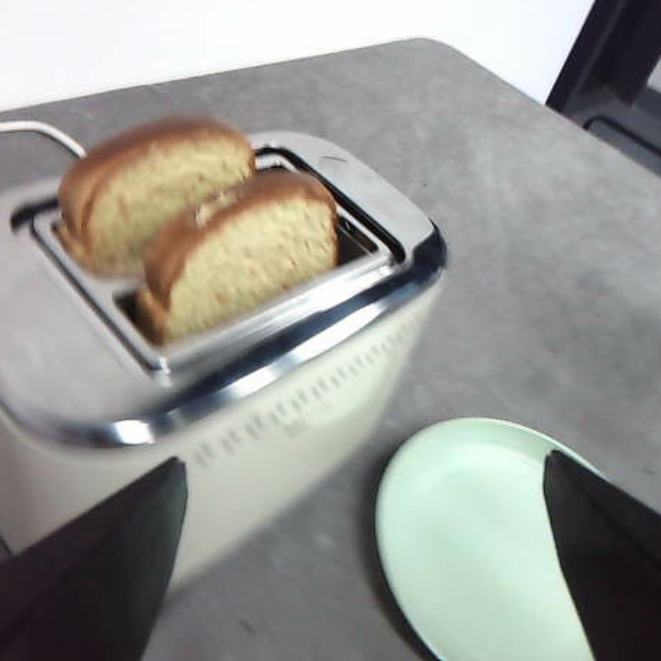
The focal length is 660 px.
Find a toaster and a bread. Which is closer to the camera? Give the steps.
Toaster: at (68, 406), depth ≈ 24.9 cm
Bread: at (161, 167), depth ≈ 31.0 cm
Comparison: 24.9 < 31.0
Closer: toaster
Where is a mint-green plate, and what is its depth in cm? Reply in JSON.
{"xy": [464, 537], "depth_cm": 46.2}
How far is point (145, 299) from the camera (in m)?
0.295
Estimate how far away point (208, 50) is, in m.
0.803
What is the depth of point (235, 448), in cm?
30.6
